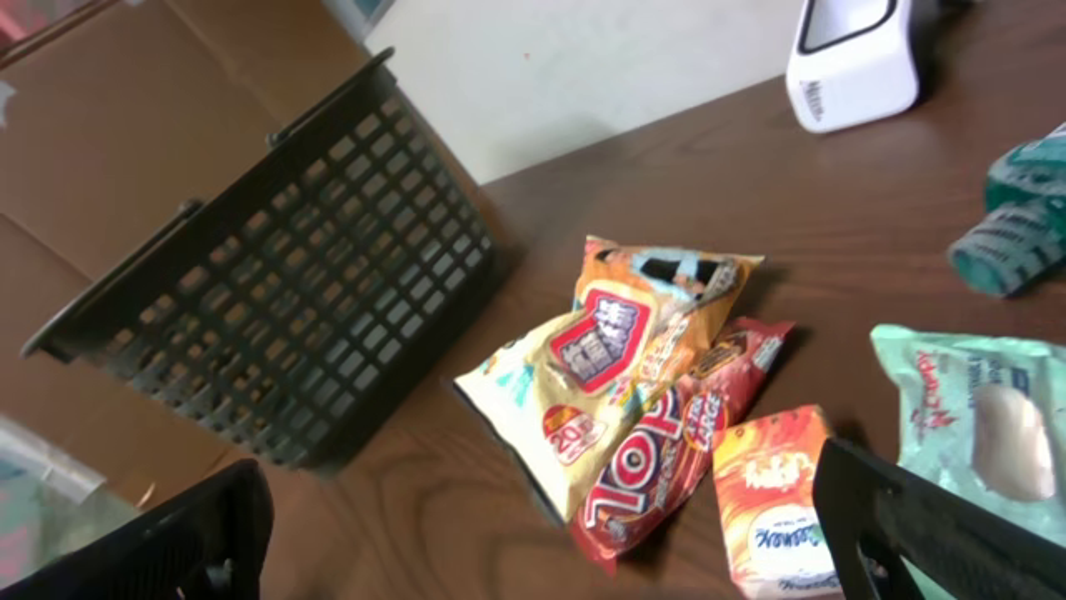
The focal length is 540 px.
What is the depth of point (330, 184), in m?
0.517
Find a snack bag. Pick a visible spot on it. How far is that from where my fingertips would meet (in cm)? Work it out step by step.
Where the fingertips would meet: at (527, 495), depth ≈ 9.5 cm
Snack bag: at (657, 467), depth ≈ 28.7 cm
Ahead = object depth - fingertip depth = 28.7 - 9.5 = 19.2 cm
Right of the fingertips ≈ 6.9 cm
Down from the fingertips ≈ 5.6 cm
Distance = √(ahead² + right² + down²) = √(19.2² + 6.9² + 5.6²) = 21.2 cm
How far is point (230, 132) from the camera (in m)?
0.851
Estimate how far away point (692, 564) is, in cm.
25.7
